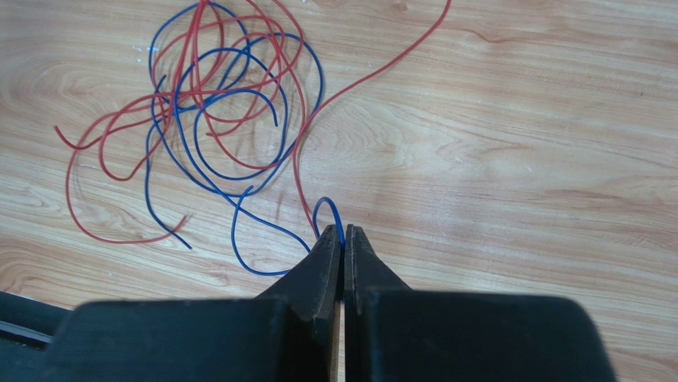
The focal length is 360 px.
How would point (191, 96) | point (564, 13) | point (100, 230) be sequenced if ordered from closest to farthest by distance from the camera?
1. point (564, 13)
2. point (191, 96)
3. point (100, 230)

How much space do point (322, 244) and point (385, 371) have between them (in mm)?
89

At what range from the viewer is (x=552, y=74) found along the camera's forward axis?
218mm

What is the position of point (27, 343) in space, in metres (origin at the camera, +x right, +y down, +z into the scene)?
(-0.258, 0.126, 0.299)

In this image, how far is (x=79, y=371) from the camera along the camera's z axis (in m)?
0.03

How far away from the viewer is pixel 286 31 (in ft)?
0.80

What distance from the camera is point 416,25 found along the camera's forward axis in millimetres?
229

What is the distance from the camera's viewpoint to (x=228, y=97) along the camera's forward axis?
0.25 metres

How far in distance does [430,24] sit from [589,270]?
0.600 feet

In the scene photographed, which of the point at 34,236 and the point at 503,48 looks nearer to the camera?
the point at 503,48

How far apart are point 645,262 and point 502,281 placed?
0.08 metres

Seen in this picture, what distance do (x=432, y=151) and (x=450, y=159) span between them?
0.01m

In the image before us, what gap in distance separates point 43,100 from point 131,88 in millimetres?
77

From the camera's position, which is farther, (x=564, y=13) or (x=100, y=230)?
(x=100, y=230)

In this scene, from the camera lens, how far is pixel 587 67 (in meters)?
0.21

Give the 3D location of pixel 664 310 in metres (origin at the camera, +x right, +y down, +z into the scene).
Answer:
(0.197, 0.072, 0.216)

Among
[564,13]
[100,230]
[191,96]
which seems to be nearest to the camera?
[564,13]

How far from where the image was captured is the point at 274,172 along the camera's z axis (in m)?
0.25

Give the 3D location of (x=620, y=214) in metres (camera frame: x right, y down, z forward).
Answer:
(0.171, 0.014, 0.216)

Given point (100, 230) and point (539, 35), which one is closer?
point (539, 35)

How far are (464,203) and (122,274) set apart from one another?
0.845ft

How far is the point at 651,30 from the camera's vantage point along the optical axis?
207 millimetres

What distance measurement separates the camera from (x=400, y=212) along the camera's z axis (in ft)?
0.78
